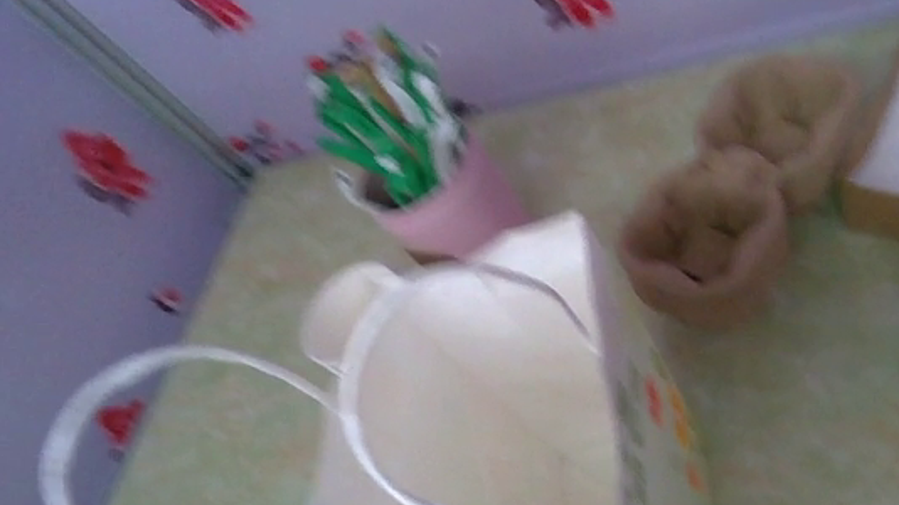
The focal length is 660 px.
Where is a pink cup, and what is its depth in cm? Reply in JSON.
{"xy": [467, 211], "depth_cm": 52.1}
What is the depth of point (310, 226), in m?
0.827
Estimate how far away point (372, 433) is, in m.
0.293
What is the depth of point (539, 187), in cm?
68.0
